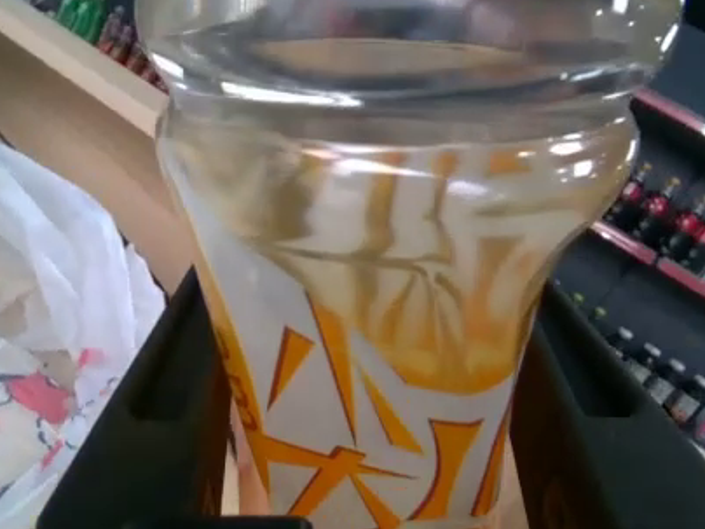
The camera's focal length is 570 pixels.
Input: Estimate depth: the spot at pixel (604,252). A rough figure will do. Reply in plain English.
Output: 1931 mm from the camera.
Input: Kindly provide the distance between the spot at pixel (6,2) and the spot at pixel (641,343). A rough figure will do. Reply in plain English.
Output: The distance is about 1937 mm.
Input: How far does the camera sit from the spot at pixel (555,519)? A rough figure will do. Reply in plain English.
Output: About 82 mm.
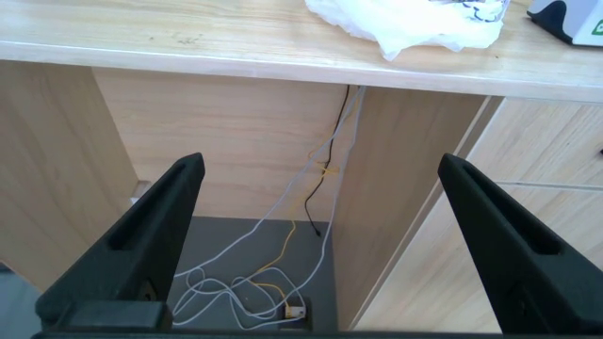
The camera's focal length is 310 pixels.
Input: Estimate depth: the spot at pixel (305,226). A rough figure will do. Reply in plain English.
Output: 1301 mm from the camera.
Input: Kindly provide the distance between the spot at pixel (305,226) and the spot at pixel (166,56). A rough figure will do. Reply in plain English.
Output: The distance is about 1080 mm.
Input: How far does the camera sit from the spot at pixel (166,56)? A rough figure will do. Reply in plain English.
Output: About 280 mm.
